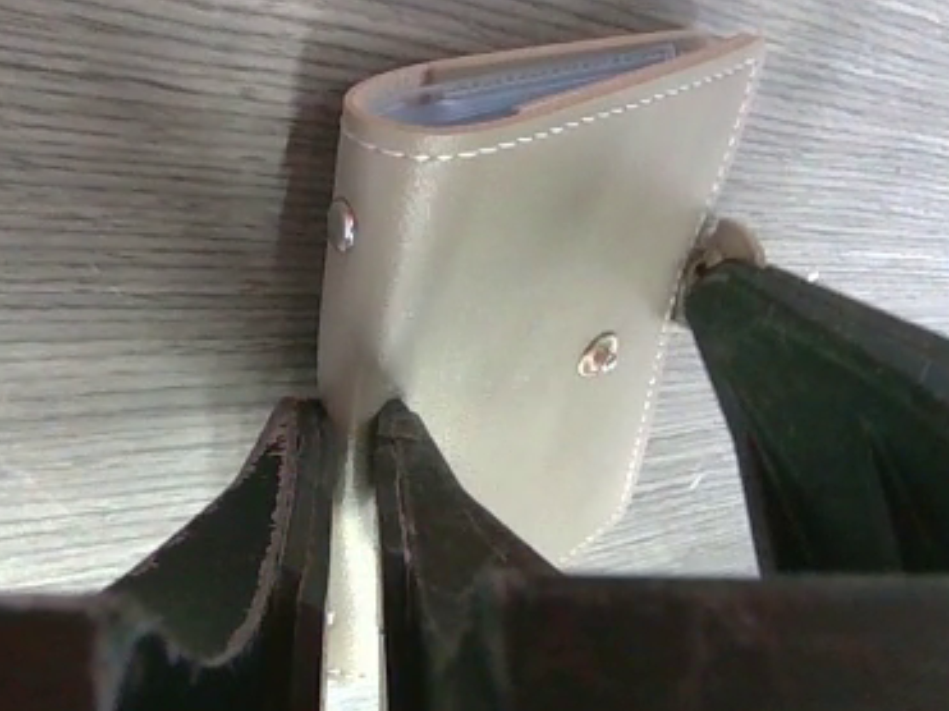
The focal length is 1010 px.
what side of the gripper is the card holder at 510,287 on, horizontally speaking, in this image? Answer: right
Hey, is the credit cards at 535,75 off to the right of your fingertips? Answer: yep
When the credit cards at 535,75 is moved to the card holder at 510,287, is the motion up or down in the image? Answer: down
